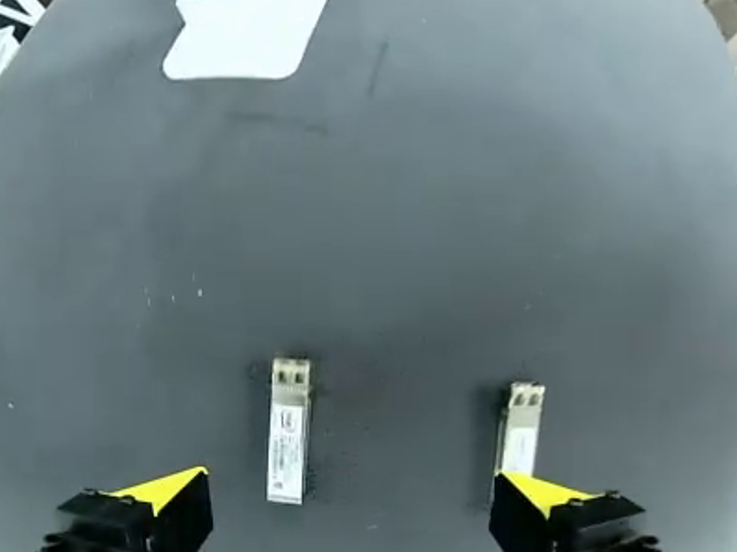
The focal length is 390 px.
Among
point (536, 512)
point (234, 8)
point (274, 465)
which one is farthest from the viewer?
point (234, 8)

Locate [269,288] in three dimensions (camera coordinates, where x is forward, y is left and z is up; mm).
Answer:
(155, 40, -4)

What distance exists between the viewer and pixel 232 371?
14.7 centimetres

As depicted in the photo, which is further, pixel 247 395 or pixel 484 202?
pixel 484 202

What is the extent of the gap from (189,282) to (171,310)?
15 millimetres

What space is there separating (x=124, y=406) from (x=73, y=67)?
0.24m

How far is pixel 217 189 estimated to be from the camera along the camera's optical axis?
16.6cm

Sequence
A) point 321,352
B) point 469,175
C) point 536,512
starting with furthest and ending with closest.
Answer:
point 469,175
point 321,352
point 536,512

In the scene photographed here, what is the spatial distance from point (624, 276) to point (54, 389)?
28.7 cm

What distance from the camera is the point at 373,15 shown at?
0.642ft

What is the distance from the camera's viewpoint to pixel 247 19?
18.9cm

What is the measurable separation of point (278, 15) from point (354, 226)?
14.5 centimetres

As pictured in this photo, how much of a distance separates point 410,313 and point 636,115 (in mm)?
196

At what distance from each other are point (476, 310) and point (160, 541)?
13.8cm

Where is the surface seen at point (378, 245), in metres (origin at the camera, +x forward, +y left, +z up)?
(0.161, -0.004, 0.013)

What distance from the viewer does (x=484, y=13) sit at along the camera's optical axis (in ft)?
0.66

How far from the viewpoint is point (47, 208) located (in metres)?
0.16

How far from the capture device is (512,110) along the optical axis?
181mm

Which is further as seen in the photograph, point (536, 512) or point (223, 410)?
point (223, 410)

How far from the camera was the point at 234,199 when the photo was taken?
0.17 m

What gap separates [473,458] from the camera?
141mm

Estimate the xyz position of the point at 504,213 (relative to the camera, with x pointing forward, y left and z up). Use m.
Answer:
(0.167, -0.061, 0.029)
